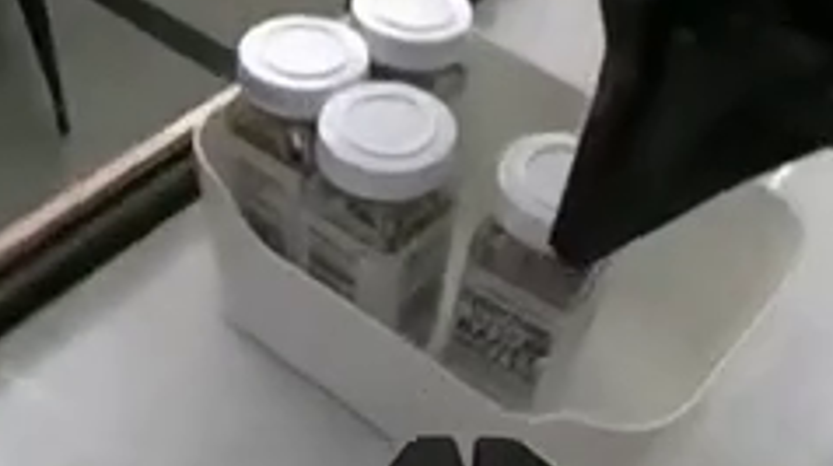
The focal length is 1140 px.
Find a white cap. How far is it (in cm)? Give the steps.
Location: (386, 134)
Edge pixels: (320, 141), (456, 141)
Apparent size = 456 - 320 = 136 px
Physical size: about 4.3 cm
Depth = focal length * physical size / apparent size = 1140 * 4.3 / 136 = 36.0 cm
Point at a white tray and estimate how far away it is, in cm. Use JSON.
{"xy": [691, 285], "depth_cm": 43.8}
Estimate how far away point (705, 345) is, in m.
0.446
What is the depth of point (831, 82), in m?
0.246
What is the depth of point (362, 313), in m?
0.376
